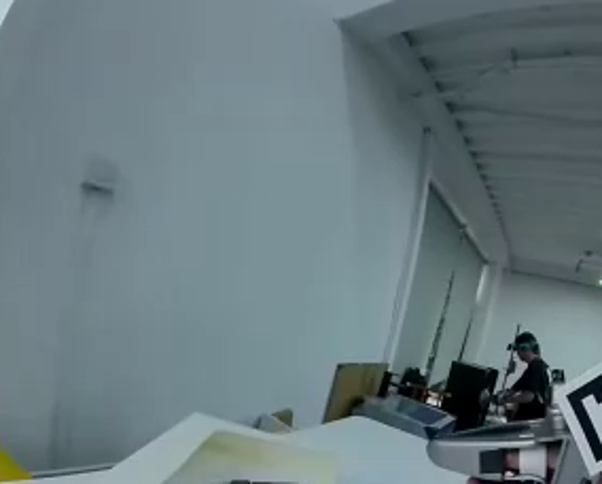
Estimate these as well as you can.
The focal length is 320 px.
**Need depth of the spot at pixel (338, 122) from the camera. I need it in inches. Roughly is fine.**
about 61 inches

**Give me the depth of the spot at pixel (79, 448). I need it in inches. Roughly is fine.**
about 26 inches

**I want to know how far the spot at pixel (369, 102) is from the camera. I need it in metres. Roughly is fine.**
about 1.76 metres

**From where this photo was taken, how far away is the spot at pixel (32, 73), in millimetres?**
about 626 millimetres

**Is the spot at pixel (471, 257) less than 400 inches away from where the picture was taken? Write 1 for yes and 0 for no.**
1

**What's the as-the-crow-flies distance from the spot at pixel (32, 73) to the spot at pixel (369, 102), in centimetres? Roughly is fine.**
about 154 centimetres

